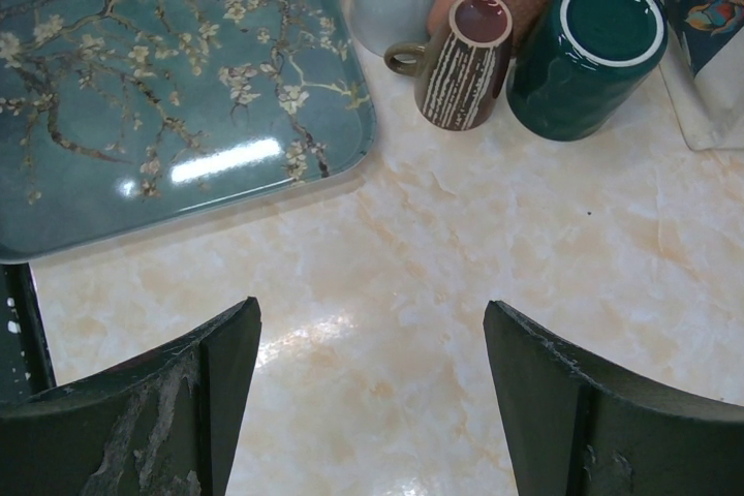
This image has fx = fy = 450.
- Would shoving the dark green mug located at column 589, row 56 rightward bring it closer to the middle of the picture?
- no
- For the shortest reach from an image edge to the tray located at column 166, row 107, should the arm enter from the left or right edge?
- left
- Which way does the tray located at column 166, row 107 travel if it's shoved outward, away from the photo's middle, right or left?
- left
